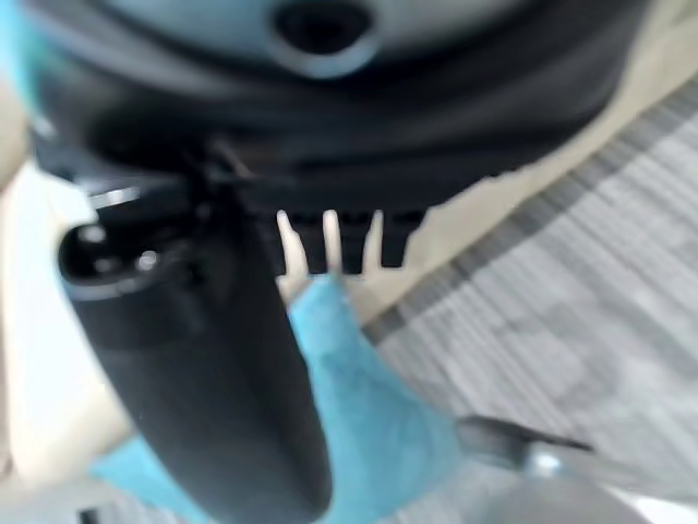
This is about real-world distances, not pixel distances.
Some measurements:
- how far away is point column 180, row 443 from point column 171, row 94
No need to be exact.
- roughly 6 centimetres
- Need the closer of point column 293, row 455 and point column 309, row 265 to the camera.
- point column 293, row 455
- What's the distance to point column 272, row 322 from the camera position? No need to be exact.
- roughly 7 centimetres
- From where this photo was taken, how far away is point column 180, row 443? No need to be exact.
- roughly 7 centimetres
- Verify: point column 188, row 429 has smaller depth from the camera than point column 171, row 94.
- no
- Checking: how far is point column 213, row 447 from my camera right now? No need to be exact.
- roughly 7 centimetres
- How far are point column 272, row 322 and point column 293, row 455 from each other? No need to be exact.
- roughly 3 centimetres
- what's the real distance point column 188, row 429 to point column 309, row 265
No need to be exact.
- roughly 8 centimetres
